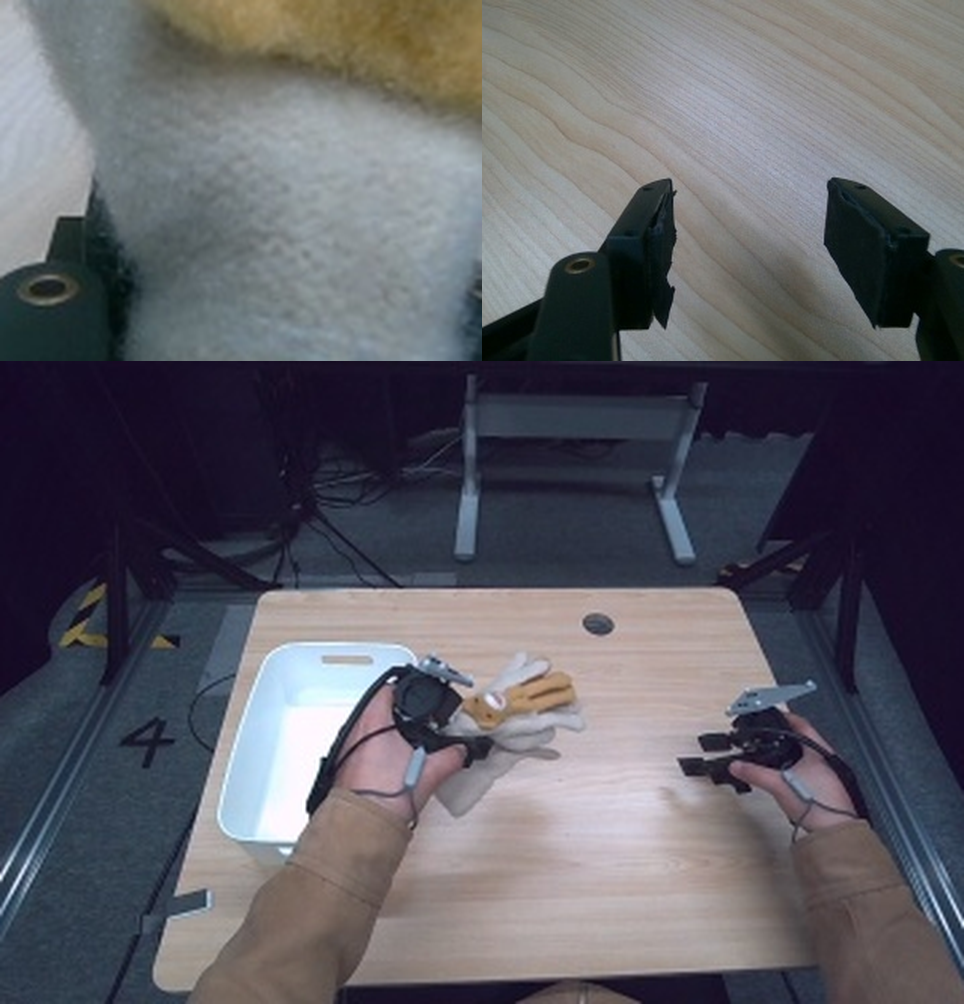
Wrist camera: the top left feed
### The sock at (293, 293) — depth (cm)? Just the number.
6.4

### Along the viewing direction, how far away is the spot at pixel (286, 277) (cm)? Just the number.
6.4

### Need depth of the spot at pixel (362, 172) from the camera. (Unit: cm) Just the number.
6.3

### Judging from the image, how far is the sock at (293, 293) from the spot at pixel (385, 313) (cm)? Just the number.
0.9

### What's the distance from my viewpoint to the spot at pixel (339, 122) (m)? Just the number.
0.063

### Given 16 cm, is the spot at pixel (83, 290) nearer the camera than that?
Yes.

